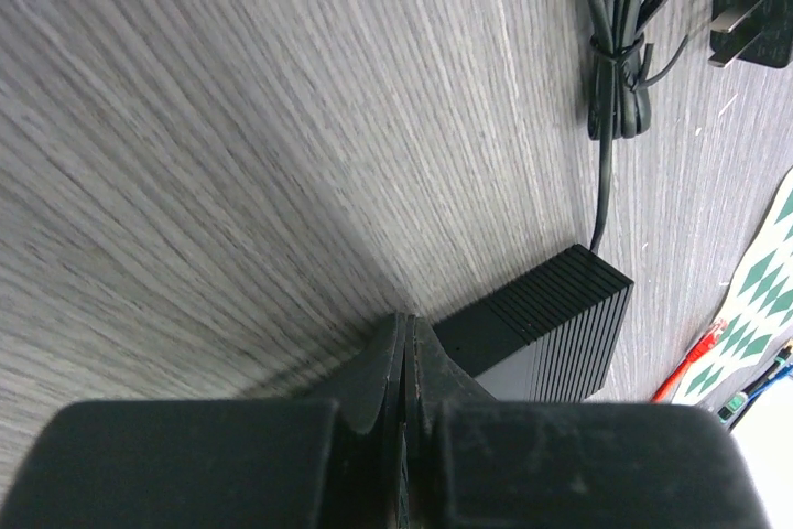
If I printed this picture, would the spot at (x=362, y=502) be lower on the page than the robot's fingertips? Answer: Yes.
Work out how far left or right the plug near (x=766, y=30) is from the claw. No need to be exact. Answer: Right by 11 centimeters.
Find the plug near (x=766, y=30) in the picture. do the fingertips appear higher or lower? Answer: Lower.
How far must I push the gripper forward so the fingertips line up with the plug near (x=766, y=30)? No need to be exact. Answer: 7 centimeters.
